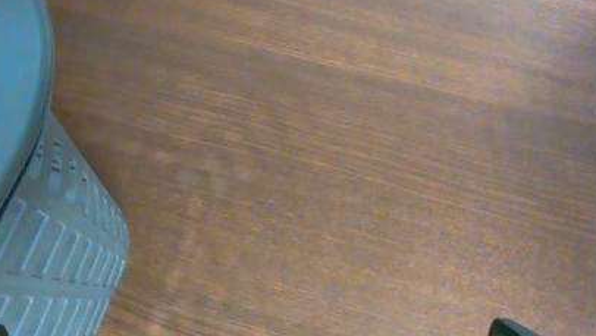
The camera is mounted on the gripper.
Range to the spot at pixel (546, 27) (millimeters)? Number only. 487
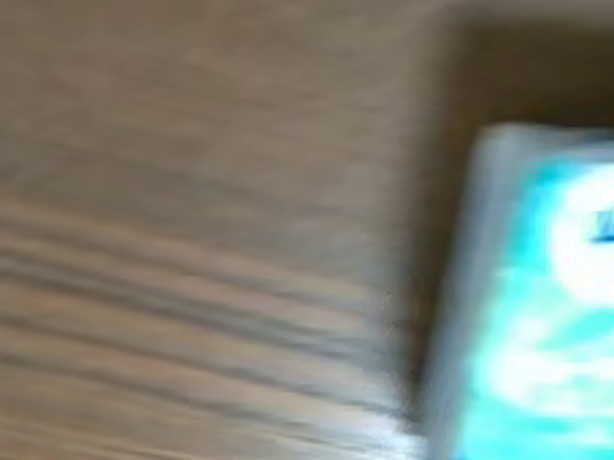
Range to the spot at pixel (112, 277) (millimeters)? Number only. 178
